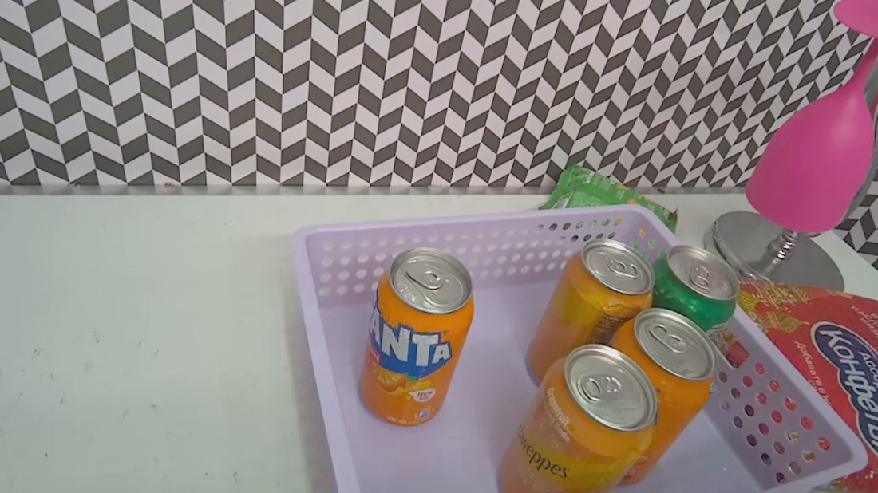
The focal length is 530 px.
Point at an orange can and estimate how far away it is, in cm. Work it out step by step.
Pixel: (424, 300)
Edge pixels: (387, 420), (441, 251)
Span in pixels = sqrt((441 - 387)**2 + (420 - 251)**2) = 177 px
True span ~ 12.0 cm
Distance = focal length * true span / span in pixels = 530 * 12.0 / 177 = 35.9 cm
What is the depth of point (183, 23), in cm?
46.3
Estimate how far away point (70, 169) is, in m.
0.52
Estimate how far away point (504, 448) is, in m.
0.40
